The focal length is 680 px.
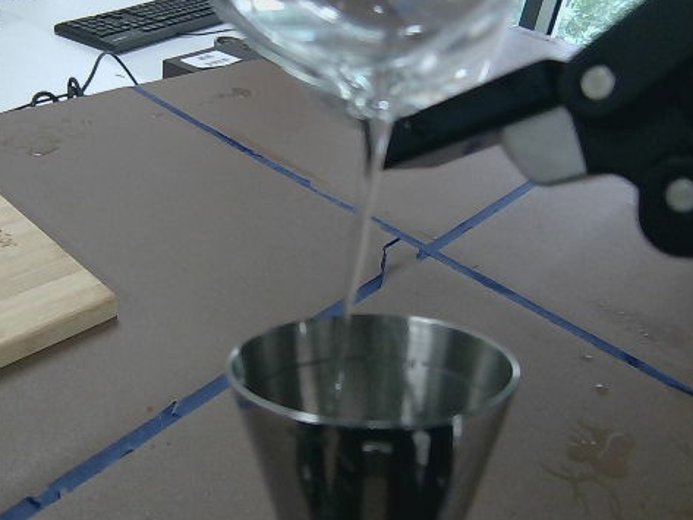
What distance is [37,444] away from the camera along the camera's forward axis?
13.40 inches

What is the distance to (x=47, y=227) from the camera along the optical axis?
19.46 inches

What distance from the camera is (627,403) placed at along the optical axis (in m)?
0.445

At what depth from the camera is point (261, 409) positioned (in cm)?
10.2

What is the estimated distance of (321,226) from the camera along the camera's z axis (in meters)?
0.562

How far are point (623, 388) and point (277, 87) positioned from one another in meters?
0.530

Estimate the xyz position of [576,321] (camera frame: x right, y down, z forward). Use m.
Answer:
(0.168, 0.045, 0.511)

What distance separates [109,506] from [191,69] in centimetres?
70.4

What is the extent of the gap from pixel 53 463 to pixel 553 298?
368mm

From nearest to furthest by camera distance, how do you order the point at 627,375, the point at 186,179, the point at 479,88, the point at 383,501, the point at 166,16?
1. the point at 383,501
2. the point at 479,88
3. the point at 627,375
4. the point at 186,179
5. the point at 166,16

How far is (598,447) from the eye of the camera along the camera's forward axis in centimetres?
40.9

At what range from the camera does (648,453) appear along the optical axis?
0.413 meters

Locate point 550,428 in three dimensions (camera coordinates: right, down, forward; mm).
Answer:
(120, 100, 416)

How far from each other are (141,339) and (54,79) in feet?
2.322

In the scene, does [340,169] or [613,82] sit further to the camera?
[340,169]

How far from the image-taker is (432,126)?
134 millimetres

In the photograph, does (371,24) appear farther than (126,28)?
No

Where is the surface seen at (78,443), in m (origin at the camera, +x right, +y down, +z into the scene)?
(-0.137, 0.094, 0.346)

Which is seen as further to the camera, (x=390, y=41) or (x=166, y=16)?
(x=166, y=16)

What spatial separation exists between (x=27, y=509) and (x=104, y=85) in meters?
0.806

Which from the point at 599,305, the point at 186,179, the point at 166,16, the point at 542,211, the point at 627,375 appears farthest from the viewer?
the point at 166,16

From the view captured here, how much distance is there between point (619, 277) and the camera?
573mm
